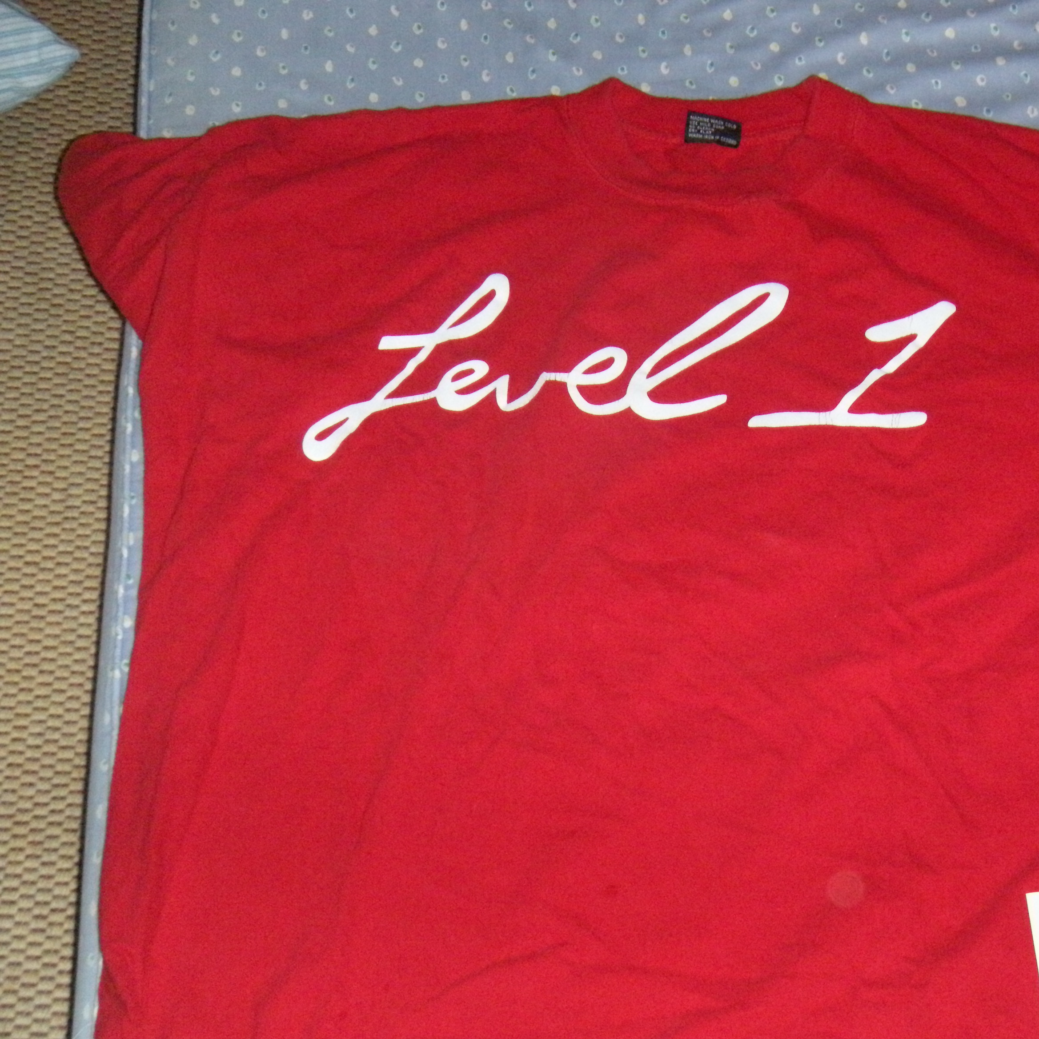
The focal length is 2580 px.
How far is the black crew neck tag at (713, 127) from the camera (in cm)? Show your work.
Opposite edges: (685, 126), (741, 133)
Physical size: about 3.2 cm
Apparent size = sqrt((741 - 685)^2 + (133 - 126)^2) = 56 px
Distance = focal length * physical size / apparent size = 2580 * 3.2 / 56 = 147.4 cm
